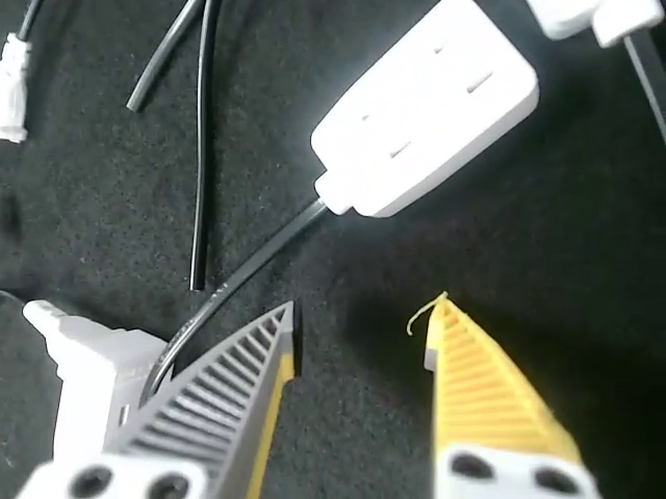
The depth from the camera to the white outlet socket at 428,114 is 12 centimeters.
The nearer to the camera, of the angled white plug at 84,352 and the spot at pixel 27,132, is the angled white plug at 84,352.
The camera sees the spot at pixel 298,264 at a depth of 17 centimeters.
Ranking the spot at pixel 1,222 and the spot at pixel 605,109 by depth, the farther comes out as the spot at pixel 1,222.
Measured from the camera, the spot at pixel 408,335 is 15 centimeters away.
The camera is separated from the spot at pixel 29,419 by 25 centimeters.
